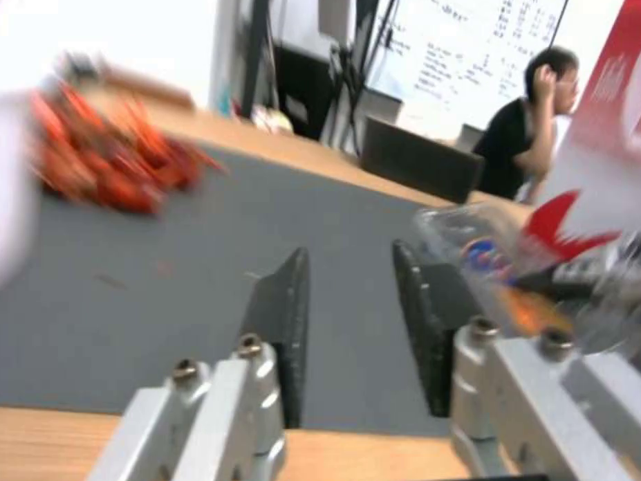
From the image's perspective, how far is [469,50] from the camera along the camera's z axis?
2600 mm

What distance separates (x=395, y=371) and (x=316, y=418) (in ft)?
0.241

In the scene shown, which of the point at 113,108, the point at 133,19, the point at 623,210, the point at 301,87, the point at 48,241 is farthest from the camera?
the point at 301,87

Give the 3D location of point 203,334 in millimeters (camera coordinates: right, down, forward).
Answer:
(-72, 44, 208)

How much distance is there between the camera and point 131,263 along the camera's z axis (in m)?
0.238

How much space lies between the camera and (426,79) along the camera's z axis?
2.706 m

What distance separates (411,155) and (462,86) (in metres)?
2.395

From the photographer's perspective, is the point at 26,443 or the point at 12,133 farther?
the point at 12,133

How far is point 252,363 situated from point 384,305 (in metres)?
0.225

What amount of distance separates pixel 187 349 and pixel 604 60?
0.534 metres

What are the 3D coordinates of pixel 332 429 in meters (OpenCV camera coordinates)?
(0.006, 0.077, 0.182)

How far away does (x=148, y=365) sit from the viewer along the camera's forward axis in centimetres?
17.9

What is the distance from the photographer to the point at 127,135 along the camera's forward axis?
0.359m

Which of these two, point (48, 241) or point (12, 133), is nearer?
point (12, 133)

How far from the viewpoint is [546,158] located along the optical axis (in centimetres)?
159.2

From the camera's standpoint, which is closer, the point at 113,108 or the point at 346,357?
the point at 346,357

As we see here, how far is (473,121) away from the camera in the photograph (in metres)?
2.790

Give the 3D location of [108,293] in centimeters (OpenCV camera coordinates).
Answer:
(-13.2, 2.5, 20.9)

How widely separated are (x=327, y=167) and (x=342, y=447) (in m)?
0.464

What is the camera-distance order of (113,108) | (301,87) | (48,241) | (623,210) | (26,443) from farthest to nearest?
(301,87), (113,108), (623,210), (48,241), (26,443)

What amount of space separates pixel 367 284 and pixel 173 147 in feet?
0.774

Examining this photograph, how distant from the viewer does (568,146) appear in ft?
1.463

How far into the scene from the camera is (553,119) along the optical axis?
5.258ft
